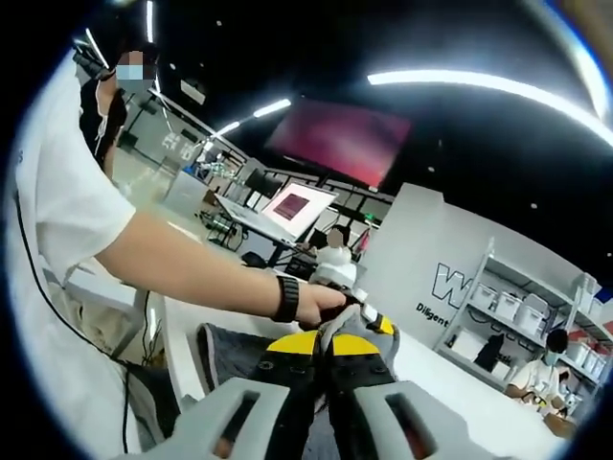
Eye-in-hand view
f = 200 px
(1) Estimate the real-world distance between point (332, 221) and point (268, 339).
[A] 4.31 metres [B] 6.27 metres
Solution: A
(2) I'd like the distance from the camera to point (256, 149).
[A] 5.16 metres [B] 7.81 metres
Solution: A
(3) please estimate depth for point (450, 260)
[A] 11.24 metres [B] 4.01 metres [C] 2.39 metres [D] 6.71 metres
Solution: C
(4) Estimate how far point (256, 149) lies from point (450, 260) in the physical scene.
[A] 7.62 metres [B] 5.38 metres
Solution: B
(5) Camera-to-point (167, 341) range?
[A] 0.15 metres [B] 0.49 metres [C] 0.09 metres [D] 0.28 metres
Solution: A
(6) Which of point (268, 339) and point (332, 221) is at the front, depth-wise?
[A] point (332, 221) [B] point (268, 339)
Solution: B
